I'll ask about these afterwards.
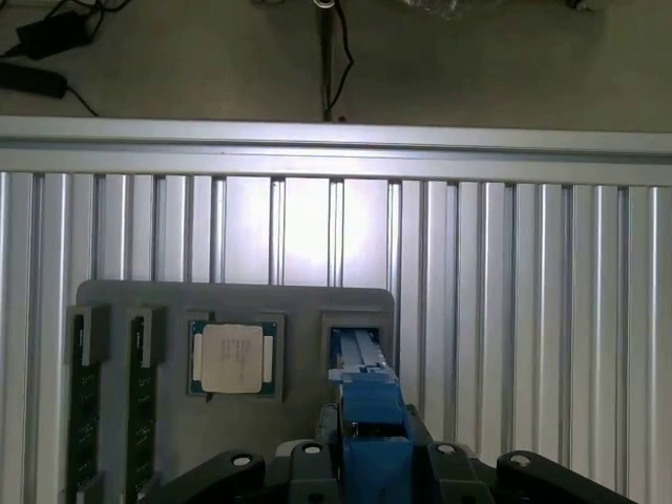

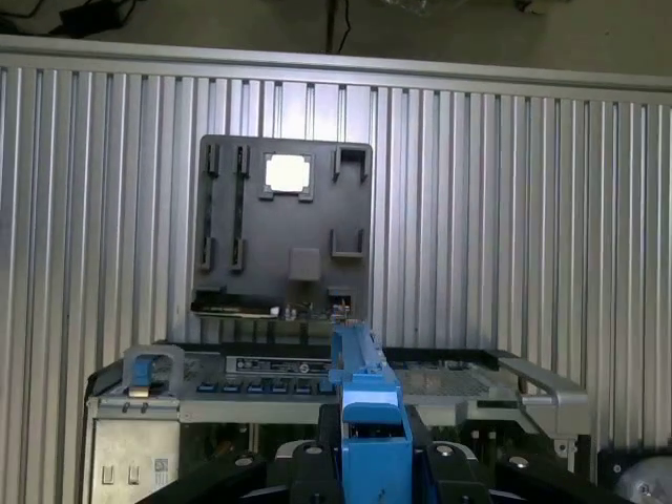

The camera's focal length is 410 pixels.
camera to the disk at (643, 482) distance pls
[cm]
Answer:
~50.6 centimeters
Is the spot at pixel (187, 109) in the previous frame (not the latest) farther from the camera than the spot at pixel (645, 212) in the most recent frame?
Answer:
yes
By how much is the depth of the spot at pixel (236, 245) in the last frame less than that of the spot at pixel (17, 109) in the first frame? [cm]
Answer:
61.9 centimeters
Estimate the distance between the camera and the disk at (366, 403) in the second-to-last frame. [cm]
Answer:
~11.5 centimeters
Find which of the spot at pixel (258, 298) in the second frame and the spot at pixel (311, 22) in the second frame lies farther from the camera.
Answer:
the spot at pixel (311, 22) in the second frame
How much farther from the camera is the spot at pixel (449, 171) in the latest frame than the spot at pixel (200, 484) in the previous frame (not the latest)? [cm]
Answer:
43.2 centimeters
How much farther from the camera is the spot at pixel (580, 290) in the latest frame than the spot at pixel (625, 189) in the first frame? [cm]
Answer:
23.1 centimeters
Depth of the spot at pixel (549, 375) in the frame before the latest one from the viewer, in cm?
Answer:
~28.3 centimeters
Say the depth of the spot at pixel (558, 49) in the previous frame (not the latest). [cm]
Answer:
~114.6 centimeters
